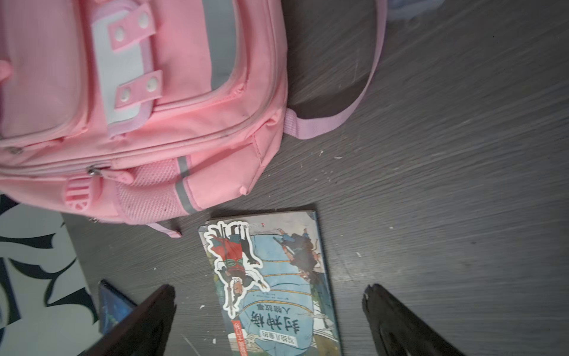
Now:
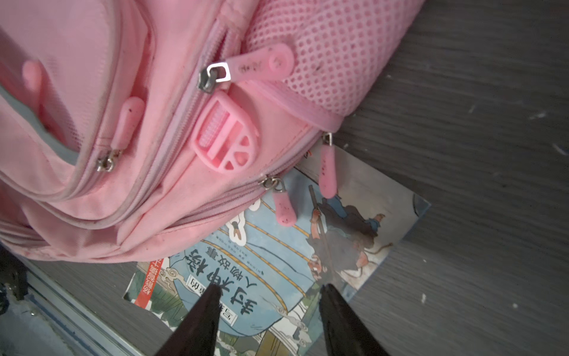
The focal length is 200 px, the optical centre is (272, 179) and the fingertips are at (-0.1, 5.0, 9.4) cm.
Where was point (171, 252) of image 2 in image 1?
[243, 324]
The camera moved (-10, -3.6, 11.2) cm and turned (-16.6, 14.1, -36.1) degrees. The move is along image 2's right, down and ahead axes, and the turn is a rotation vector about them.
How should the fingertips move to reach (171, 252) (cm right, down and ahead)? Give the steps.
Same point in image 1: (243, 324)
Lens distortion: small, but non-square pixels can throw off triangulation
Estimated depth ≈ 15.3 cm
Right of the camera ≈ -7.7 cm
Down from the camera ≈ 5.2 cm
Offset = (right, down, depth) − fingertips = (-7.7, 5.2, 15.3) − (-0.1, 5.0, 9.4) = (-7.6, 0.2, 5.9) cm
Would closing now pinch that exact spot? no
